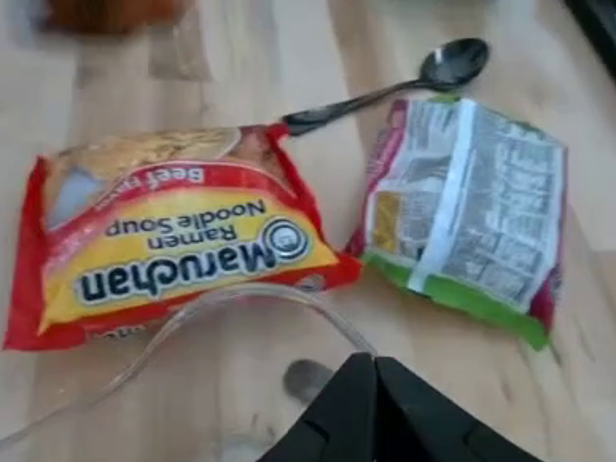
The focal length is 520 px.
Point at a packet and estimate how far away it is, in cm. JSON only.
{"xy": [172, 214], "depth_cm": 22.8}
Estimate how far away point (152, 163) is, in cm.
23.9
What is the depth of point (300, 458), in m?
0.063
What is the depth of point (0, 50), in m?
0.318
